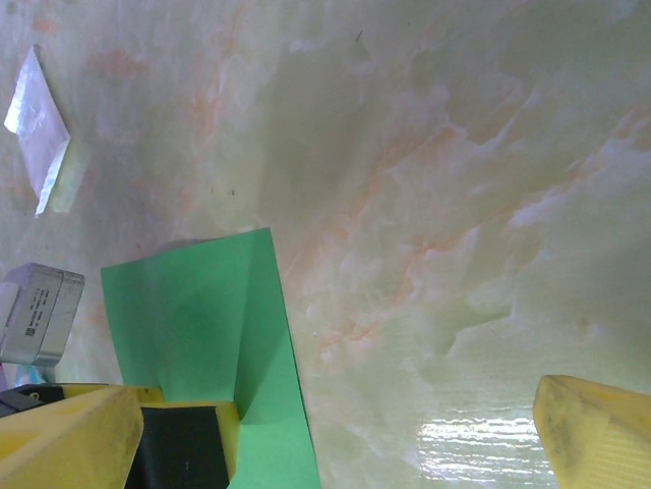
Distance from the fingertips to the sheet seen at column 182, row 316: 7 inches.
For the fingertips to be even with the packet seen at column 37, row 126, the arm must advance 11 inches.
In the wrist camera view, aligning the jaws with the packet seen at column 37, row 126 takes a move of 10 inches left and 1 inch up.
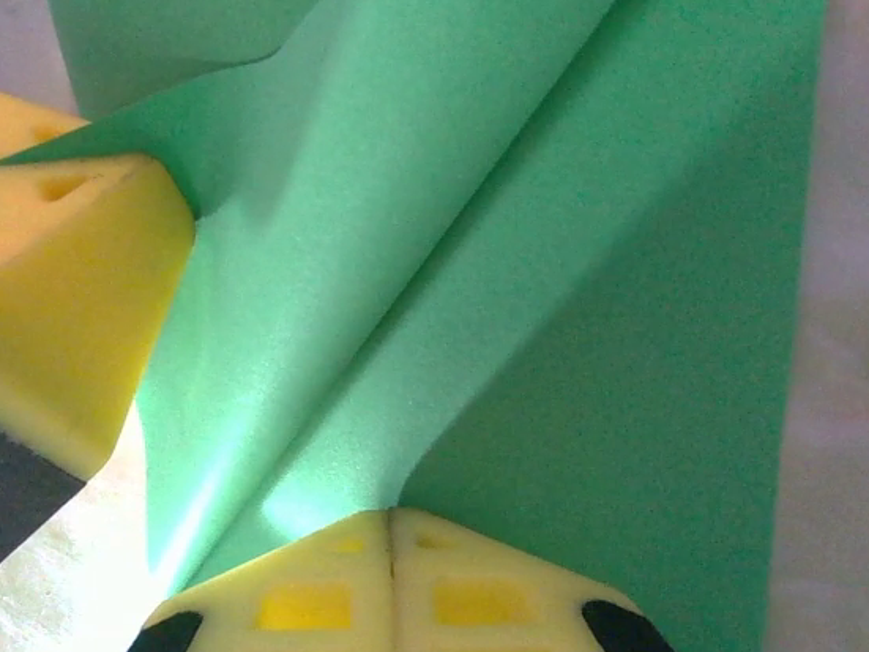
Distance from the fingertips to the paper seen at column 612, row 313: 2 inches.
